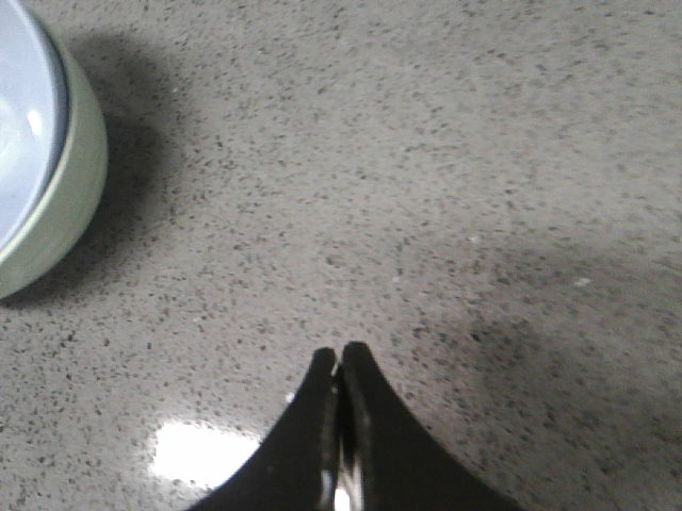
Estimate the real-world distance between the spot at (427, 22) and the green bowl @ (59, 202). Measure in m. Approx. 0.175 metres
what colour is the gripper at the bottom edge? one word Black
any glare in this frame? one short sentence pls Yes, there's a bright blown-out reflection on the surface near the bottom left.
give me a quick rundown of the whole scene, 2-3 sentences The camera looks down at a speckled grey-brown countertop that is mostly empty. A pale green round container, bowl- or cup-like with a whitish inside, is cut off by the upper left edge. Dark gripper fingers poke in from the bottom, next to a bright light reflection.
depth from camera for the green bowl @ (59, 202)
Measure in m. Approx. 0.191 metres
